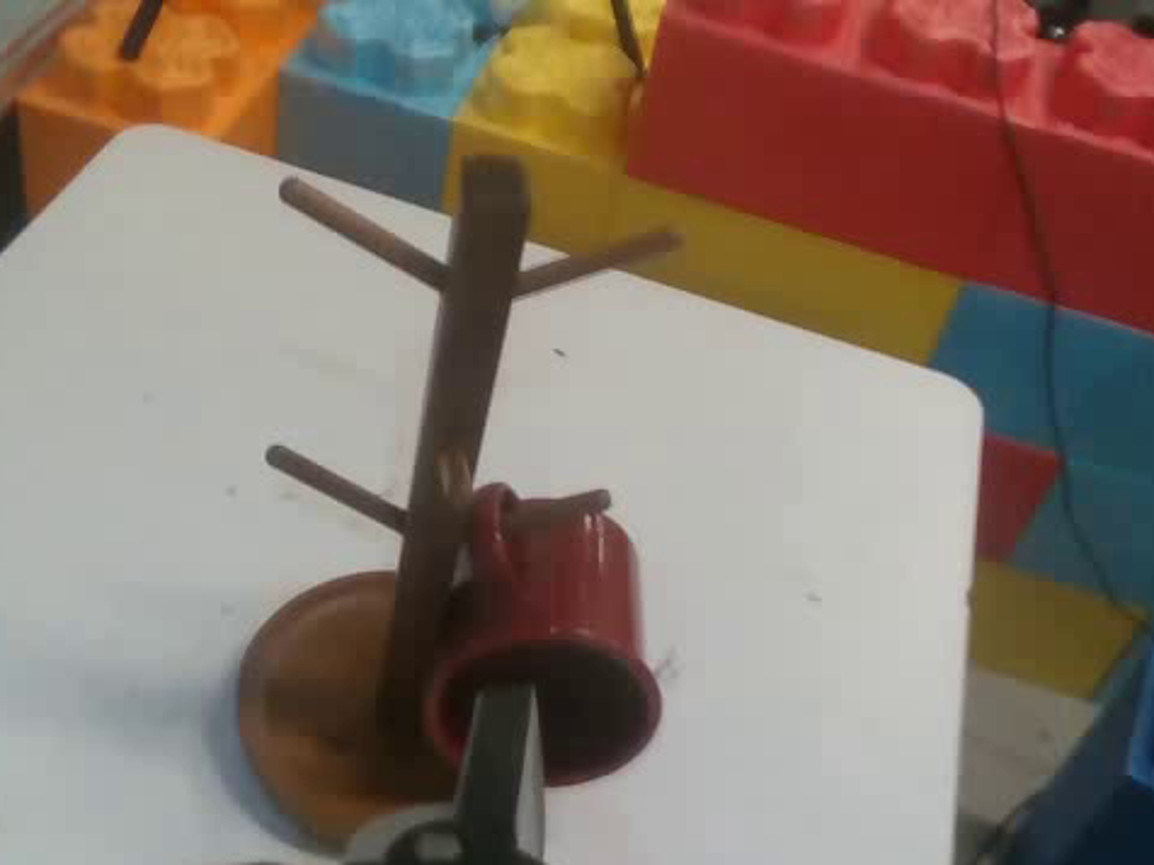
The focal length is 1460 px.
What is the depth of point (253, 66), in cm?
120.6
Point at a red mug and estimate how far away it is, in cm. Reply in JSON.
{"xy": [549, 609], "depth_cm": 58.9}
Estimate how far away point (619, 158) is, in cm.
121.9
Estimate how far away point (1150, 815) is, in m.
1.121
